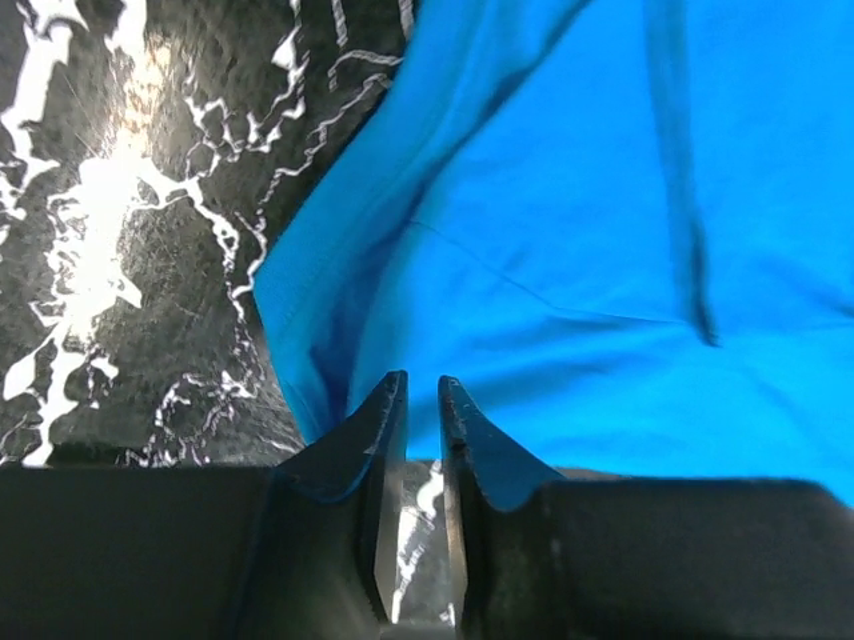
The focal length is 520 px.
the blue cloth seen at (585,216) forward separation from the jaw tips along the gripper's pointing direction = 5.5 centimetres
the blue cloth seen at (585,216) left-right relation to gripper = right
